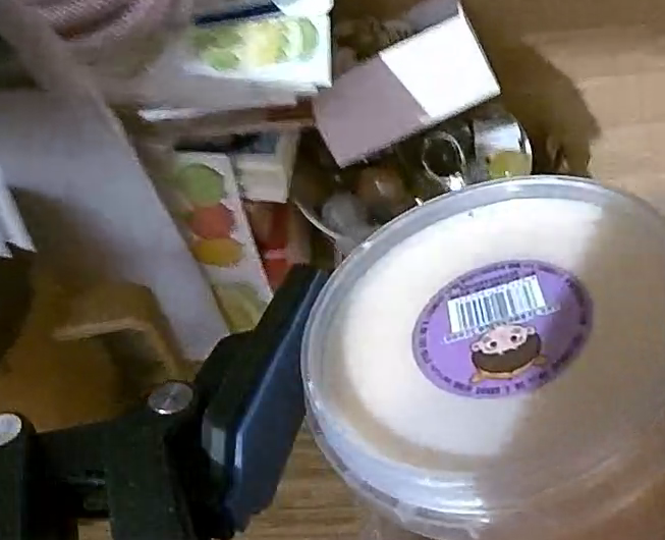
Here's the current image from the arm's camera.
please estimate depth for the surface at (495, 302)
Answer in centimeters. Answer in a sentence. Relative to the camera, the surface at (495, 302) sits at a depth of 9.5 cm.
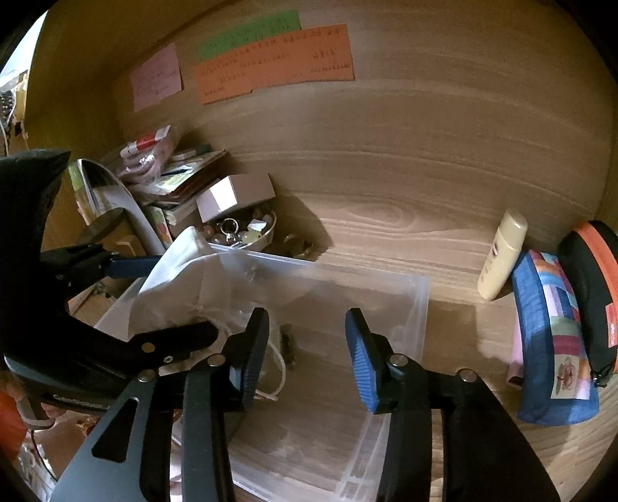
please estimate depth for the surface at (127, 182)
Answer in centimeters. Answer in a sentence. Relative to the camera, the surface at (127, 182) sits at a depth of 25.2 cm.
